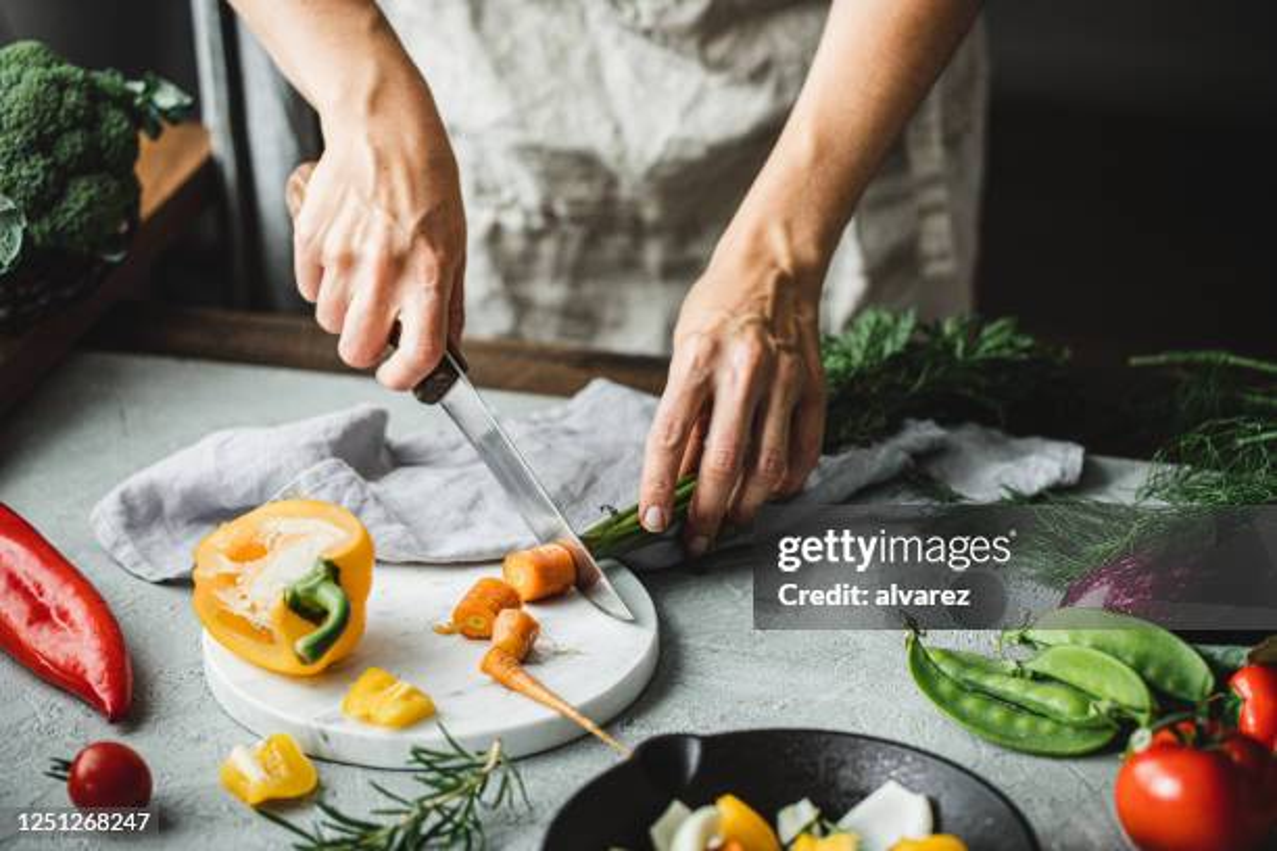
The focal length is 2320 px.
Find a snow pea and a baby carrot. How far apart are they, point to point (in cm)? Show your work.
Snow pea: pixel (1000, 714), depth: about 103.7 cm
Baby carrot: pixel (539, 693), depth: about 103.4 cm
Difference in the image plane: about 20.6 cm
Depth difference = 103.7 - 103.4 = 0.3 cm
Straight-line distance = sqrt(difference in the image plane^2 + depth difference^2) = sqrt(20.6^2 + 0.3^2) = 20.6 cm
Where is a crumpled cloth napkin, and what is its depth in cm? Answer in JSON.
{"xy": [466, 497], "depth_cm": 119.1}
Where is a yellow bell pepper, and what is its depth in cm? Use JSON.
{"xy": [286, 585], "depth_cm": 103.2}
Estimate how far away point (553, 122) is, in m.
1.420
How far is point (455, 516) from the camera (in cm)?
117.6
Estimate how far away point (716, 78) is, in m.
1.403
